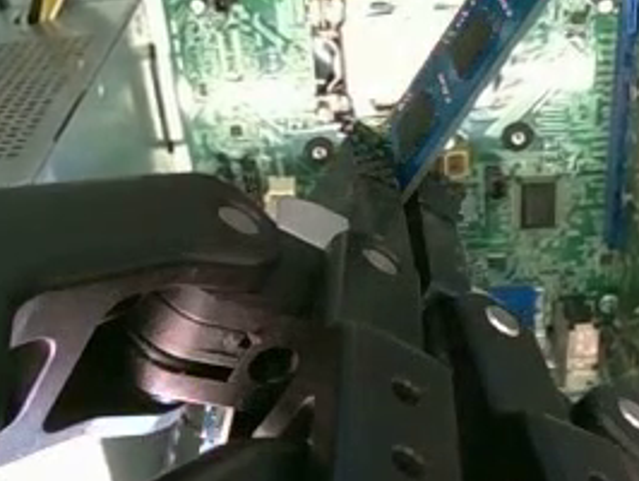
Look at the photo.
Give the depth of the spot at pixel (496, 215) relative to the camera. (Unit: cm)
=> 37.6 cm.
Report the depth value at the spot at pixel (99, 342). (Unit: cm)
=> 10.9 cm.
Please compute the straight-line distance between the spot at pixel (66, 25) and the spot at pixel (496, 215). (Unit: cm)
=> 17.5 cm.
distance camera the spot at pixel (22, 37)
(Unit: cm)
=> 31.5 cm.
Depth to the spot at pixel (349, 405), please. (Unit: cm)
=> 8.7 cm.
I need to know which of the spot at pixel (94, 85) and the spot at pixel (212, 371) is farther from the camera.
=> The spot at pixel (94, 85).
